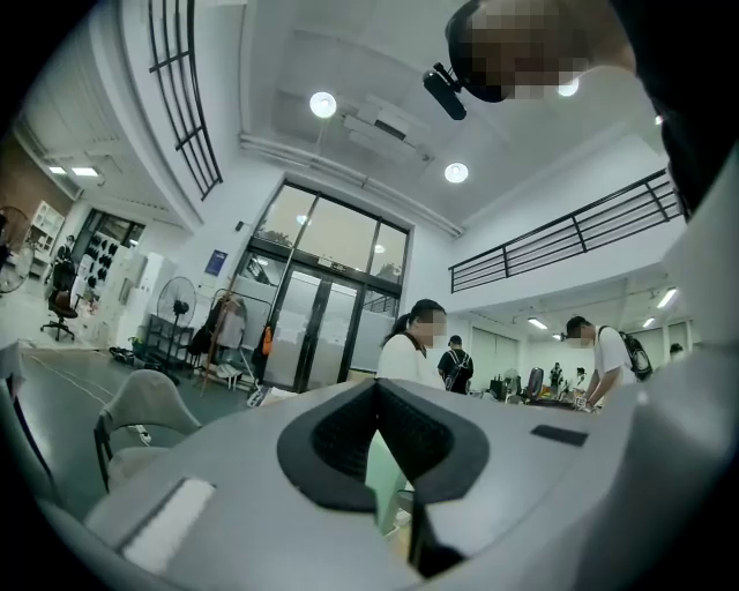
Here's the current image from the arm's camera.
In terms of distance to the camera, which is greater: the spot at pixel (507, 344) or the spot at pixel (319, 257)? Answer in JSON. Answer: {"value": "spot at pixel (507, 344)"}
In terms of distance to the camera, which is greater: the spot at pixel (265, 254) or the spot at pixel (472, 225)? Answer in JSON. Answer: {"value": "spot at pixel (472, 225)"}
The spot at pixel (260, 275) — depth? Measure in meters. Answer in JSON. Answer: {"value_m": 2.89}
